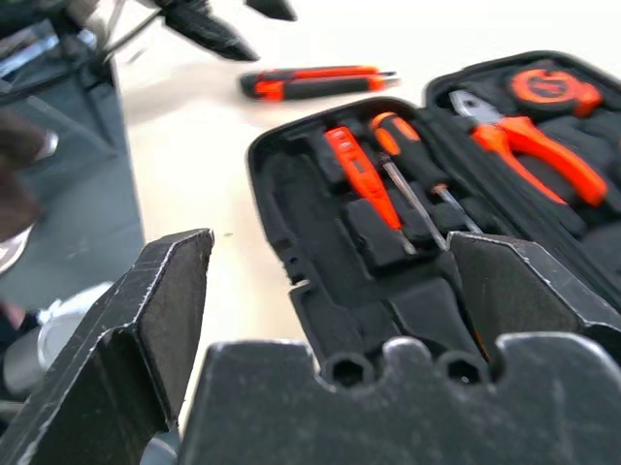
the surface at (177, 188) camera range: 31.0 cm
Euclidean the surface at (446, 423)–the surface at (576, 136): 29.3 cm
the surface at (402, 102) observed depth: 30.3 cm
distance between the surface at (458, 115) and the surface at (540, 56): 10.2 cm
